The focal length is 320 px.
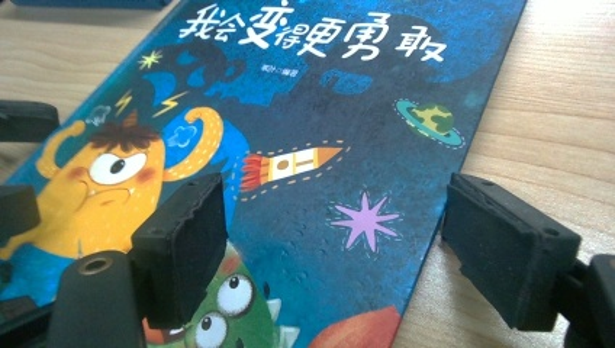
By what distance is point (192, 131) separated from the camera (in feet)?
0.51

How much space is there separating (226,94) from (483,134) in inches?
4.68

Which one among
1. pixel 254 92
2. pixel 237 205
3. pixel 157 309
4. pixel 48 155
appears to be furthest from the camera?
pixel 48 155

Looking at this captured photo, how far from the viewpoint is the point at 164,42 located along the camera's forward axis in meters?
0.21

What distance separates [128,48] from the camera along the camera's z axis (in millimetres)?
236

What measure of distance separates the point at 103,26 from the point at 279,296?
11.38 inches

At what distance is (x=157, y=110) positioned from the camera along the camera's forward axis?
17.2 cm

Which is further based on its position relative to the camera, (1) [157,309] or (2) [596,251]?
(2) [596,251]

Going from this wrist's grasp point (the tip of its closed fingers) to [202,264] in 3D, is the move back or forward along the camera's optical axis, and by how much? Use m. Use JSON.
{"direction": "back", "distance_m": 0.036}

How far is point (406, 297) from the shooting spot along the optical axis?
9.1cm

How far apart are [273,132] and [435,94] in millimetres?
69

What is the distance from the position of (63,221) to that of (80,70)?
0.491ft

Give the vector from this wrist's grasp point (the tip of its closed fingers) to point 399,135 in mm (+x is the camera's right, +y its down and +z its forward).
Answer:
(26, -21, 7)

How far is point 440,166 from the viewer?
4.28 inches

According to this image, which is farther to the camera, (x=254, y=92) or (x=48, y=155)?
(x=48, y=155)

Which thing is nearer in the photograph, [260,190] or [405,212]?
[405,212]

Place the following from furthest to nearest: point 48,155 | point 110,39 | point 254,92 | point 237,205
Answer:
point 110,39, point 48,155, point 254,92, point 237,205

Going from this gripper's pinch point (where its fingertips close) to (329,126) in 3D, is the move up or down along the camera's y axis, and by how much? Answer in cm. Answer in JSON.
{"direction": "up", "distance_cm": 2.6}

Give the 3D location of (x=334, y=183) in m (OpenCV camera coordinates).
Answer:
(0.010, 0.004, 0.117)

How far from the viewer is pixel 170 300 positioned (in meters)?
0.07

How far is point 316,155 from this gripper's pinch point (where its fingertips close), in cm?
1.9

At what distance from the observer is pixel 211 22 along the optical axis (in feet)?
0.67

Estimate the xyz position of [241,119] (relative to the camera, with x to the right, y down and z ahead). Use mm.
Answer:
(-31, -25, 149)

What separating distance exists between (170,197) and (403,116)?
90 mm

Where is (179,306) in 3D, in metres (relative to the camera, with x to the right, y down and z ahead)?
(-0.027, 0.028, 0.066)

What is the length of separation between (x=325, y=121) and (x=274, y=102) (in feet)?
0.10

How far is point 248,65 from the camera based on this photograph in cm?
16.8
